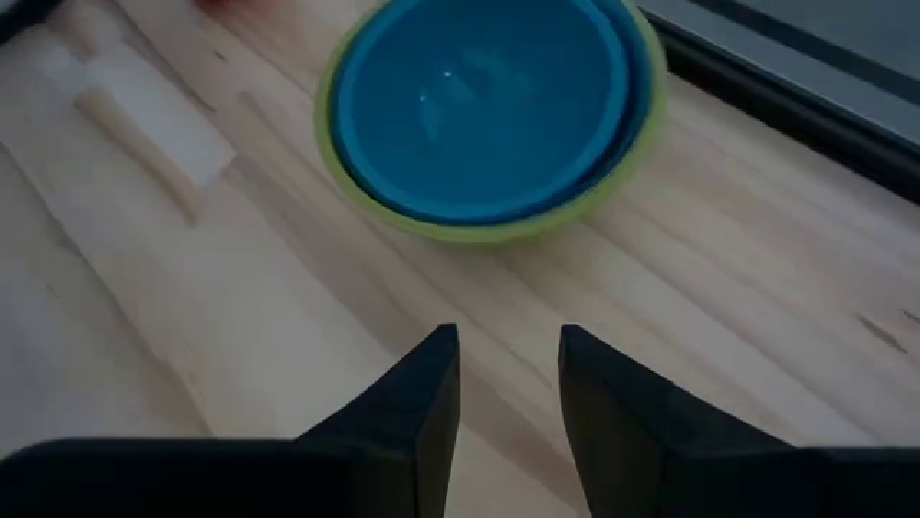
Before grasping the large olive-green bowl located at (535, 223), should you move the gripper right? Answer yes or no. yes
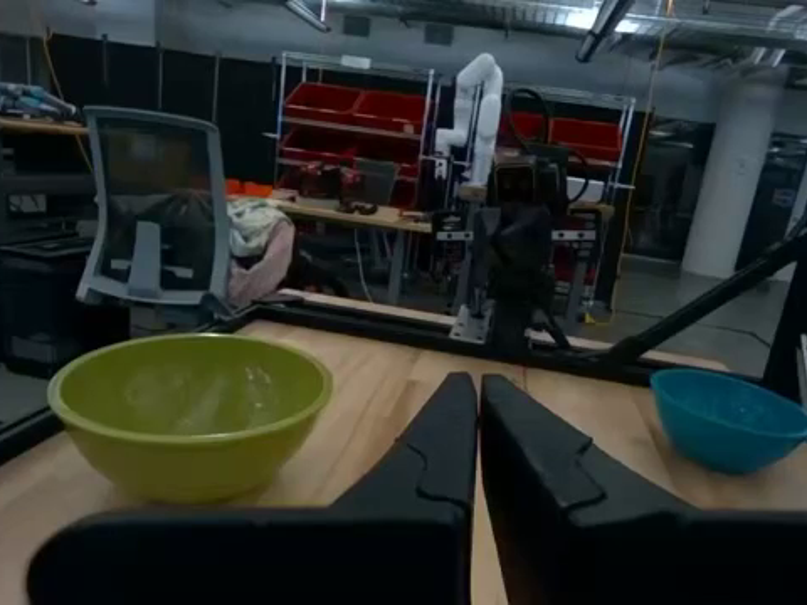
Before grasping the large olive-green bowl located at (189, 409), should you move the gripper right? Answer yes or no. no
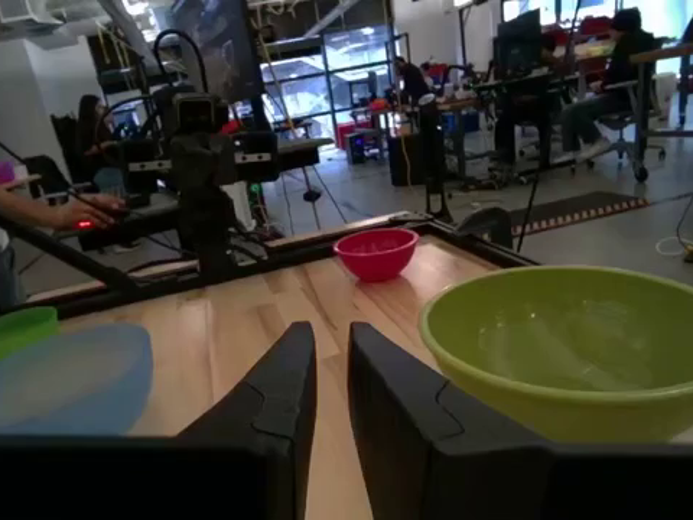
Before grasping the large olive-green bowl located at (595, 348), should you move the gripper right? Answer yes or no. yes
